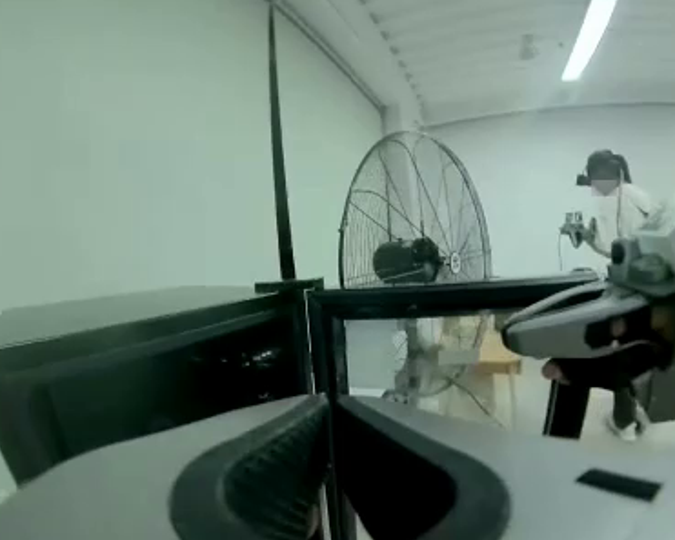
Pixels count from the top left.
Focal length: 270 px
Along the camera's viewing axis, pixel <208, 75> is 887 millimeters out.
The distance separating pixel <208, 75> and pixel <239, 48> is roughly 303 millimeters.
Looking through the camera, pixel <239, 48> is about 1021 millimeters away.
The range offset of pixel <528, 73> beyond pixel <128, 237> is 1796 millimeters.
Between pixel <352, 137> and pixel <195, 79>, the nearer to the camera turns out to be pixel <195, 79>.
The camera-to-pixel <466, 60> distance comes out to 2390 millimeters.
